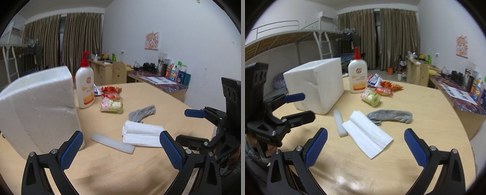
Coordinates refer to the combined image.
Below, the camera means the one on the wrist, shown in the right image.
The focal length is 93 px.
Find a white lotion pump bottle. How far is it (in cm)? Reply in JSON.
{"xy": [358, 76], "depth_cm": 36.4}
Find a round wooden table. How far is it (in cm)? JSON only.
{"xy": [433, 105], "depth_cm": 32.0}
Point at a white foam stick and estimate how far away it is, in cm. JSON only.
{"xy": [339, 125], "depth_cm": 23.9}
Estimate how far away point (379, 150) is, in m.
0.176
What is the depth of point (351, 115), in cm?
23.3
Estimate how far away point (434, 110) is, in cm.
29.1
